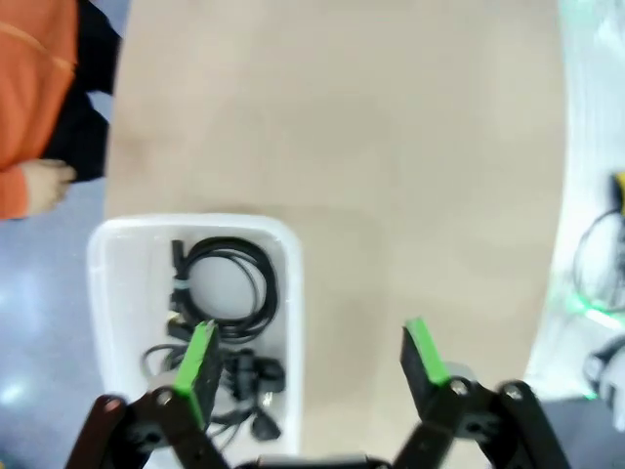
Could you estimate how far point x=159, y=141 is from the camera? 39.6 centimeters
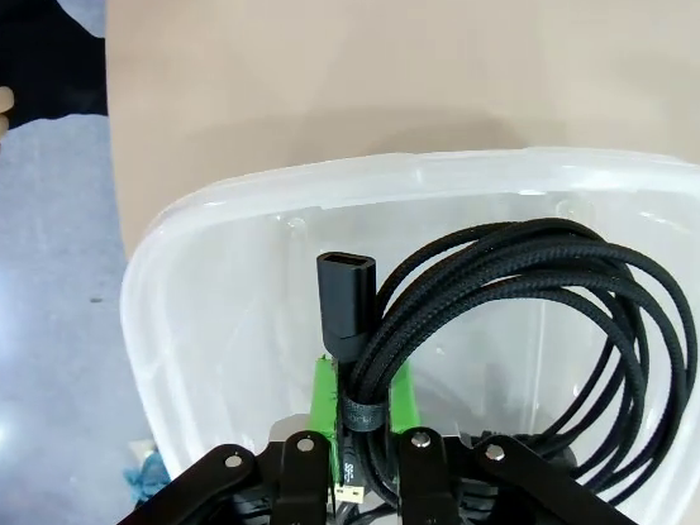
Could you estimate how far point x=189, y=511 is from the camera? 8.3 centimeters
